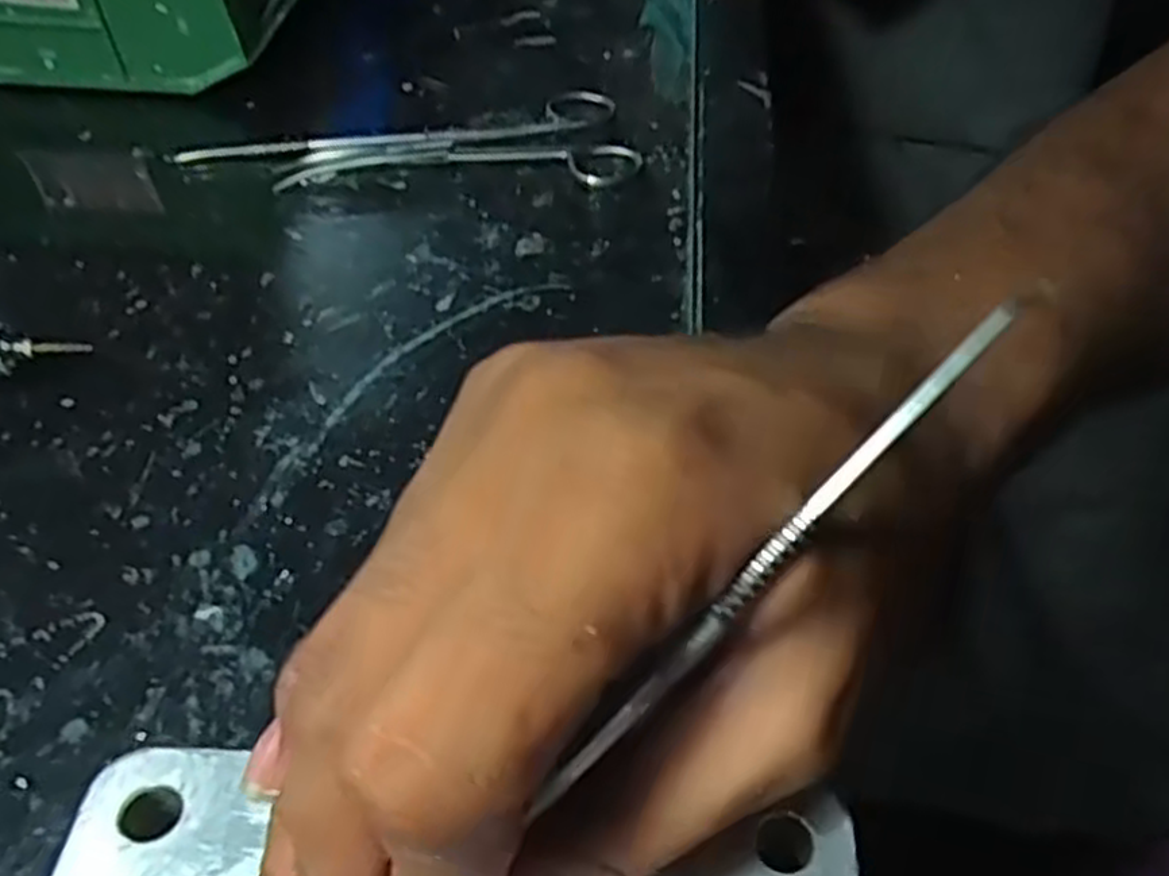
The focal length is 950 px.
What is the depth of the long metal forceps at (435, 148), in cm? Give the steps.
Edge pixels: (174, 154), (640, 154)
Actual size ≈ 18.4 cm
Apparent size = 640 − 174 = 466 px
Depth = focal length × actual size ÷ apparent size = 950 × 18.4 ÷ 466 = 37.5 cm
